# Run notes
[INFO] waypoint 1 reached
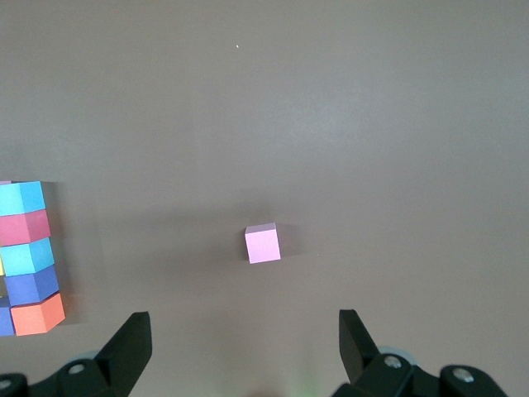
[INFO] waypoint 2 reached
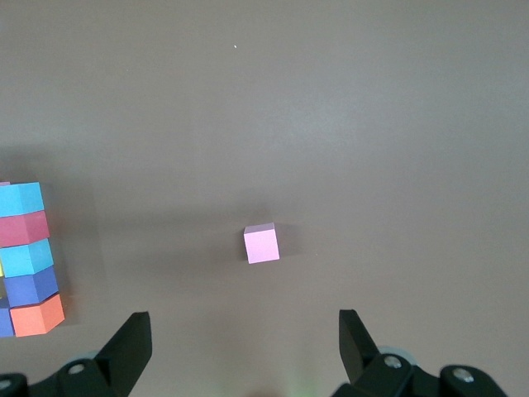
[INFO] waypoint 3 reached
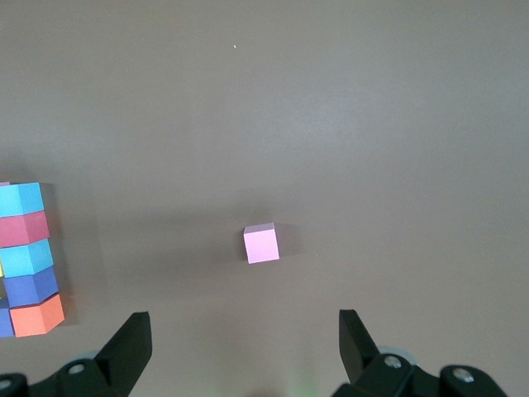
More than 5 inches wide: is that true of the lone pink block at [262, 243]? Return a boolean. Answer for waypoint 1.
false
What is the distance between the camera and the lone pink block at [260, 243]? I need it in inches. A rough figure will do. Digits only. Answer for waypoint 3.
24
